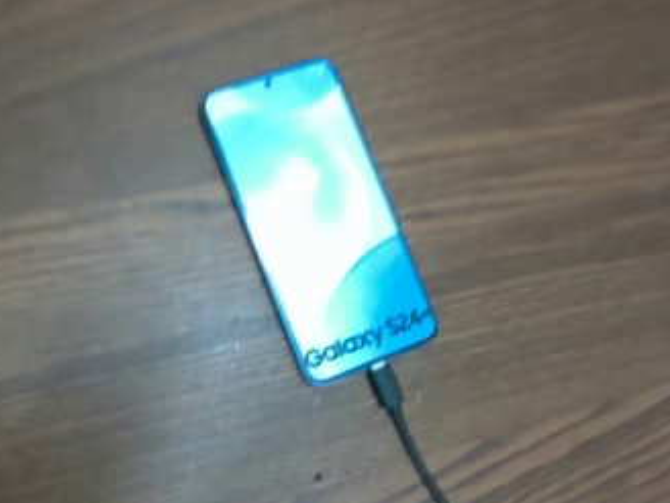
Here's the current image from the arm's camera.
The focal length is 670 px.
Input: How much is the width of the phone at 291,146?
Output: 8 centimetres
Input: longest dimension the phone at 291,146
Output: 16 centimetres
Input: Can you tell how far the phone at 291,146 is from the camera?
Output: 34 centimetres
